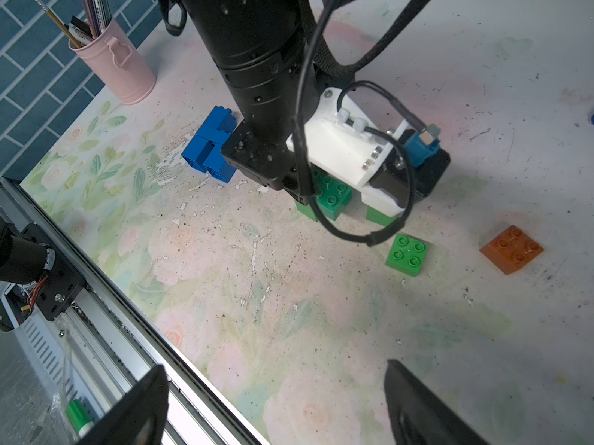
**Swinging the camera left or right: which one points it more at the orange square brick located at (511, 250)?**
right

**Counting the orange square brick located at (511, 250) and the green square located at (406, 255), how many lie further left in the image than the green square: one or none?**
none

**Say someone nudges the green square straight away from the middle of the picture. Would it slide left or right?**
right

